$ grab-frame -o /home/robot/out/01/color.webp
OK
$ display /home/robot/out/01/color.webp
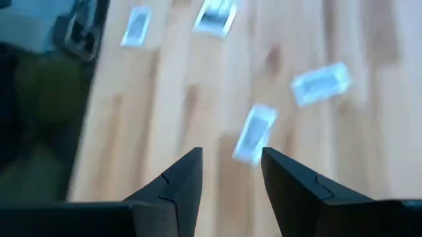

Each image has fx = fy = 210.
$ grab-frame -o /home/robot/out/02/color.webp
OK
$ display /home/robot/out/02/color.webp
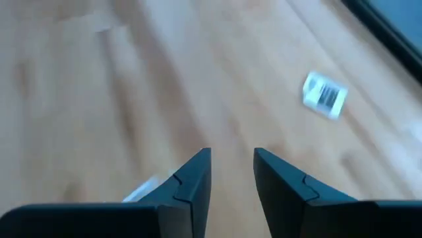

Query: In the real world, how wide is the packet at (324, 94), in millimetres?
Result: 58 mm
